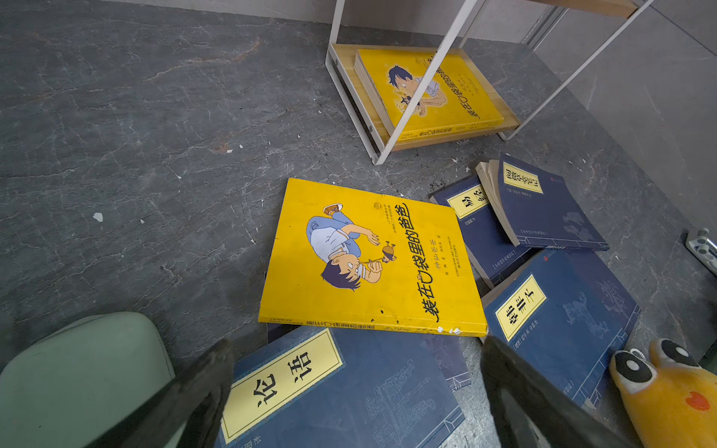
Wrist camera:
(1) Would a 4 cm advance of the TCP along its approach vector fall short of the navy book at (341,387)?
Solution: Yep
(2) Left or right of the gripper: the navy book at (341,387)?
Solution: Left
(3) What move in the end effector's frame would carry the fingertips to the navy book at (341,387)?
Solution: 1.2 cm to the left; 12.0 cm down; 6.0 cm forward
